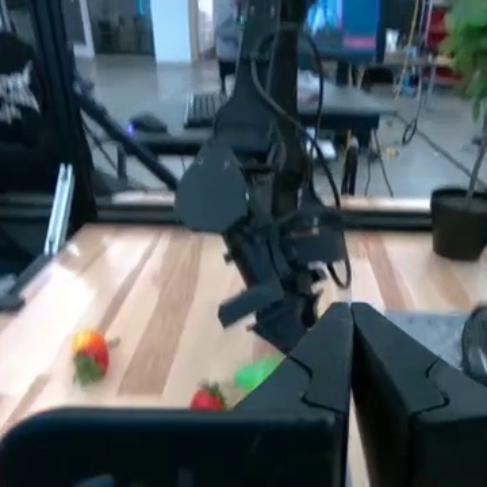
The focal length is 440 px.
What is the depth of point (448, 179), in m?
3.780
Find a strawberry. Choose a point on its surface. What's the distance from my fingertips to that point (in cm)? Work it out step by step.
Where the fingertips would meet: pixel (351, 321), depth ≈ 10.9 cm
Strawberry: pixel (89, 349), depth ≈ 45.4 cm
Forward = object depth - fingertip depth = 45.4 - 10.9 = 34.5 cm
Right of the fingertips ≈ -23.8 cm
Down from the fingertips ≈ 8.9 cm
Total distance = √(forward² + right² + down²) = √(34.5² + (-23.8)² + 8.9²) = 42.8 cm
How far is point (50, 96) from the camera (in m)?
0.688
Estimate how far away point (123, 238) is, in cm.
74.6
